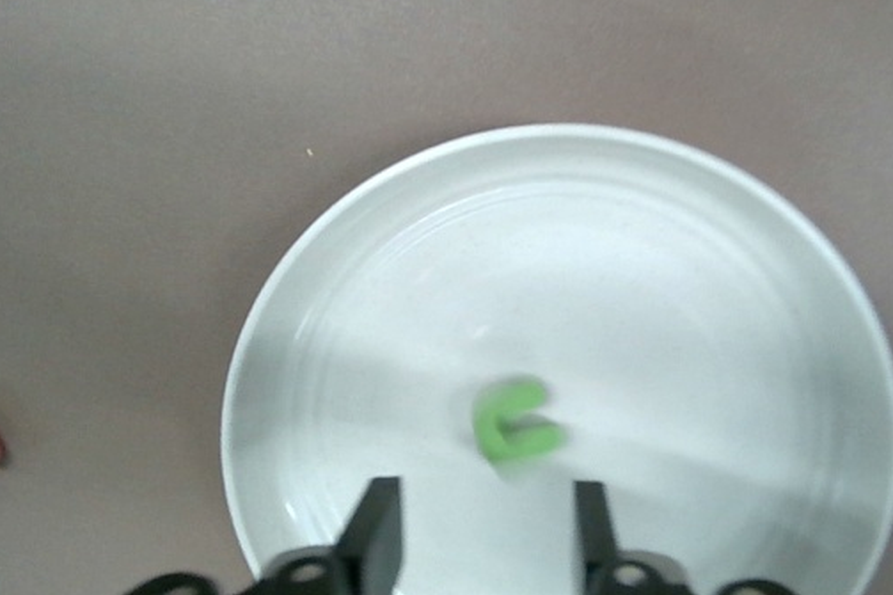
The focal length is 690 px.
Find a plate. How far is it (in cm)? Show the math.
Pixel: (705, 347)
Edge pixels: (226, 483), (877, 323)
Size in pixels = sqrt((877 - 226)^2 + (483 - 323)^2) = 670 px
Physical size ≈ 19.3 cm
Distance = focal length * physical size / size in pixels = 690 * 19.3 / 670 = 19.9 cm
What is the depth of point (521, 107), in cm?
20.6
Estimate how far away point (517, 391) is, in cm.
21.5
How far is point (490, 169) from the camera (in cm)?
19.2
